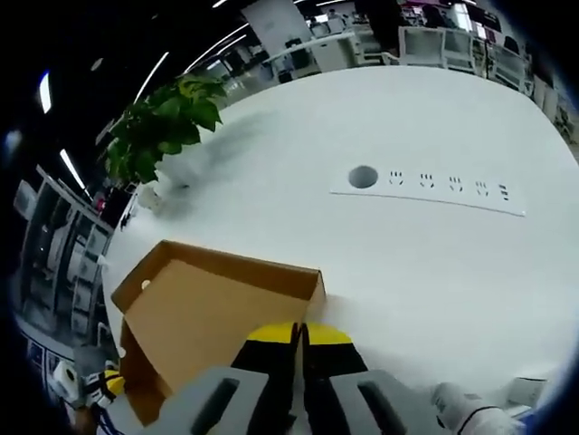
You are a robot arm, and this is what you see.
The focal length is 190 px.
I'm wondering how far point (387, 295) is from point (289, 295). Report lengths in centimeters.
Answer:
around 9.7 centimeters
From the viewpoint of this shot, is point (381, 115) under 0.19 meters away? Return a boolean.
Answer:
false
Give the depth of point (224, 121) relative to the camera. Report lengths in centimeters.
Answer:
around 66.5 centimeters
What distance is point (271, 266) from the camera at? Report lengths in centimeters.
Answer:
around 17.5 centimeters
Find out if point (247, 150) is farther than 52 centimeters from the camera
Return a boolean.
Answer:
false
